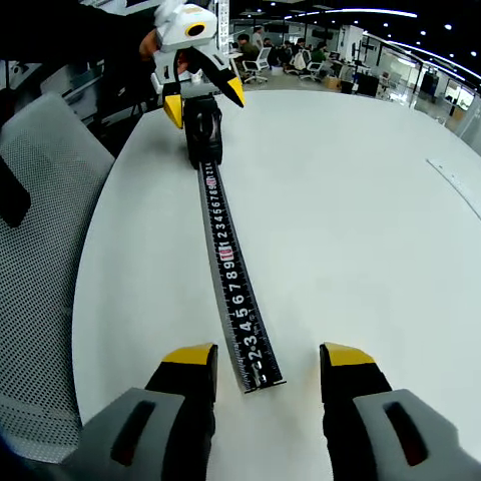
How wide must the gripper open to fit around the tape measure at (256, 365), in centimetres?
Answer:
Approximately 2.6 centimetres
